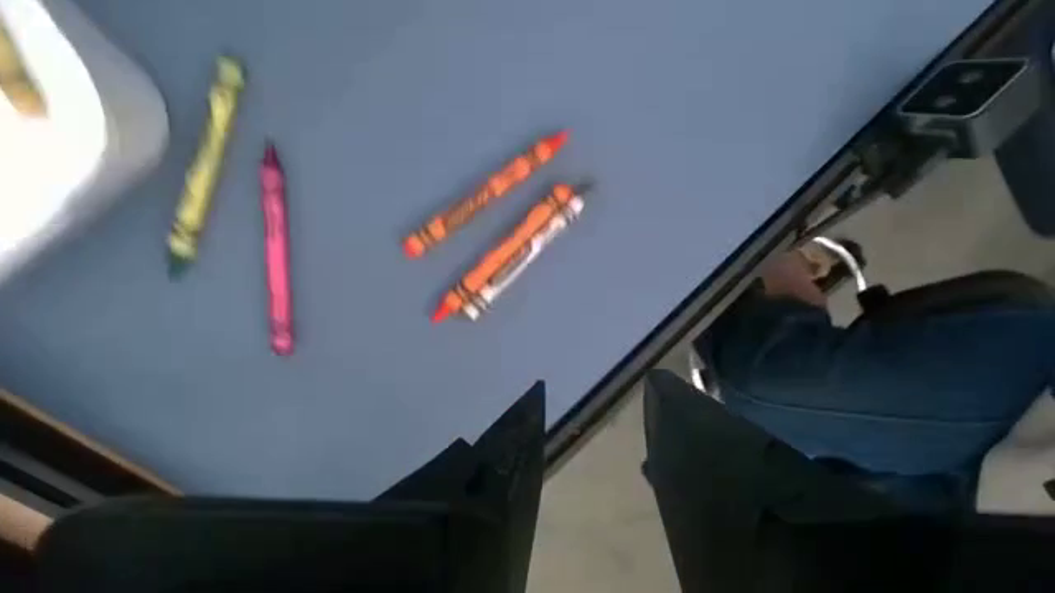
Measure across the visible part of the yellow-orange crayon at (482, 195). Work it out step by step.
Physical span ≈ 9.4 cm
Opposite edges: (405, 253), (567, 133)
Span in the image = √((567 − 405)² + (253 − 133)²) = 202 px
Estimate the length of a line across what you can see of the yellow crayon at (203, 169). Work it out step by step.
Physical span ≈ 9.1 cm
Opposite edges: (174, 276), (234, 61)
Span in the image = √((234 − 174)² + (276 − 61)²) = 223 px
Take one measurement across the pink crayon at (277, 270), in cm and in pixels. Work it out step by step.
Physical span ≈ 9.2 cm
Opposite edges: (269, 144), (283, 354)
Span in the image = √((283 − 269)² + (354 − 144)²) = 210 px
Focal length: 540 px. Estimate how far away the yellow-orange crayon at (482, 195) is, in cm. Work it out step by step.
Depth = focal length × physical span ÷ span in the image = 540 × 9.4 ÷ 202 = 25.1 cm
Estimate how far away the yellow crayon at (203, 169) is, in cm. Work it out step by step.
Depth = focal length × physical span ÷ span in the image = 540 × 9.1 ÷ 223 = 22.0 cm
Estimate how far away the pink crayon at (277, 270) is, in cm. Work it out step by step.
Depth = focal length × physical span ÷ span in the image = 540 × 9.2 ÷ 210 = 23.7 cm
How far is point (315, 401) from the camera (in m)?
0.258
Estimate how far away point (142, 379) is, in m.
0.233
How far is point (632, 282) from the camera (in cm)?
29.1
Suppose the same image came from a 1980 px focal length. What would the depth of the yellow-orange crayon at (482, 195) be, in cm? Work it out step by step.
Depth = focal length × physical span ÷ span in the image = 1980 × 9.4 ÷ 202 = 92.1 cm
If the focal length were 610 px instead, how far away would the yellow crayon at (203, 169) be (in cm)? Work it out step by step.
Depth = focal length × physical span ÷ span in the image = 610 × 9.1 ÷ 223 = 24.9 cm
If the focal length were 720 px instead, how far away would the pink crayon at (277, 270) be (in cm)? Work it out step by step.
Depth = focal length × physical span ÷ span in the image = 720 × 9.2 ÷ 210 = 31.5 cm
